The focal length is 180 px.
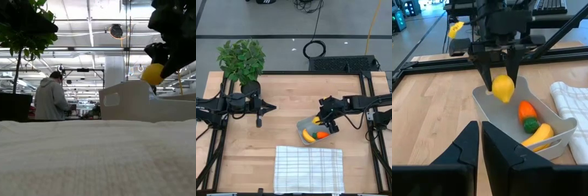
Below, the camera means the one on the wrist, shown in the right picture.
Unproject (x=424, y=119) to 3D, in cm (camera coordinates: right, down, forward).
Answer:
(-17.8, 5.8, 45.7)

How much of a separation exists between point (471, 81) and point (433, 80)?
14.5 centimetres

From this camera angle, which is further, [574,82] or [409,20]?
[409,20]

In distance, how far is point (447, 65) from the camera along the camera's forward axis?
2.206 ft

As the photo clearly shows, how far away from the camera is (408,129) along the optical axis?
0.429 meters

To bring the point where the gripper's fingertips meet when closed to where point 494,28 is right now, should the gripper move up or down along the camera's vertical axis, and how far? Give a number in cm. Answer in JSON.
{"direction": "up", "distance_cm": 13.5}

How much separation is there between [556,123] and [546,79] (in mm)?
239

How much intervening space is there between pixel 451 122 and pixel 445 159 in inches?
15.56

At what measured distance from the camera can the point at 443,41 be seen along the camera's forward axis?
3.504 meters

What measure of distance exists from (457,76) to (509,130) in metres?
0.307

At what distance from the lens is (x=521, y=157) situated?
65mm

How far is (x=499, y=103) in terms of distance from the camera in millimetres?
449

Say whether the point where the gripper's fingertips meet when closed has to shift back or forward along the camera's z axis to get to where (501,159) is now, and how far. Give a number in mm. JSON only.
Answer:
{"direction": "back", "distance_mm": 40}

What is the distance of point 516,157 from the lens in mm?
65

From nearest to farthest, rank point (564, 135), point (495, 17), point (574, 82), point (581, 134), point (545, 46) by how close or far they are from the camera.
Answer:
point (495, 17) < point (564, 135) < point (581, 134) < point (574, 82) < point (545, 46)

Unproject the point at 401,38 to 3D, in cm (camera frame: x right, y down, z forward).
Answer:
(-206.0, -139.0, 388.1)

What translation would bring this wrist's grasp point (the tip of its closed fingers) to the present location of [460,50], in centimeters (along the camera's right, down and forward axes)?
(-4.7, -10.2, 19.5)

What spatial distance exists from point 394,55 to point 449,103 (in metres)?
3.219

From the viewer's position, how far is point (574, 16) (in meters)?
0.587

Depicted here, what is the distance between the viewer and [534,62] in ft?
2.159

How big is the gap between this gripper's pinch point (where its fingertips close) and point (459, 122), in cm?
34.3

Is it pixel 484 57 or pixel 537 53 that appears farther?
pixel 537 53

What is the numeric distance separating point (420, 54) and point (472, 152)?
3364 millimetres

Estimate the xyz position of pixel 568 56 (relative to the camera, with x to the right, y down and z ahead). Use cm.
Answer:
(26.7, -14.3, 65.6)

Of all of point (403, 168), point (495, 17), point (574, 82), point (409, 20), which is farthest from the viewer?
point (409, 20)

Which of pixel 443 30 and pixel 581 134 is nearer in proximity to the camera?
pixel 581 134

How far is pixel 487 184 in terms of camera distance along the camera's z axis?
31.4 cm
